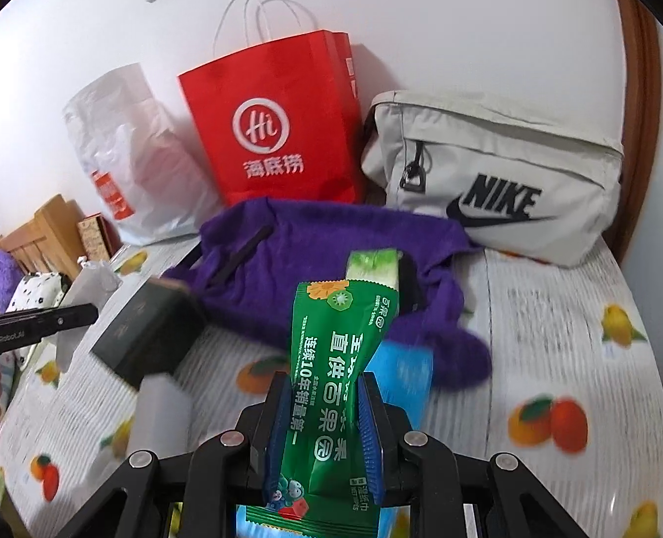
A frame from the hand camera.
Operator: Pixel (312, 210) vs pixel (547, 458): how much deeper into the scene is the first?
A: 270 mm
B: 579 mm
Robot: A
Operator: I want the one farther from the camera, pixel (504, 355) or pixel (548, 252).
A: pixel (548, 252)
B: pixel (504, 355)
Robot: A
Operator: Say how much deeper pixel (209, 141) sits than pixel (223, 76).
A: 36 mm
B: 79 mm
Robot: B
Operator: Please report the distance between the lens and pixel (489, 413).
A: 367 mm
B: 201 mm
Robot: B
